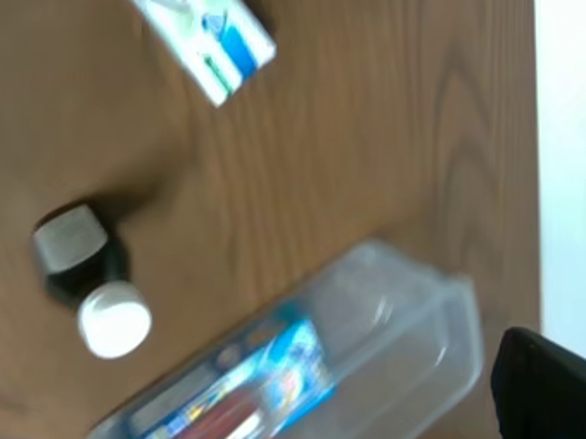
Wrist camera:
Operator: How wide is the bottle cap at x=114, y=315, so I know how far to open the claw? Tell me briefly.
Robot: Looks like 1.3 inches.
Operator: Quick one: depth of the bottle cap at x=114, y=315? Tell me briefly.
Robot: Somewhere near 10.7 inches.
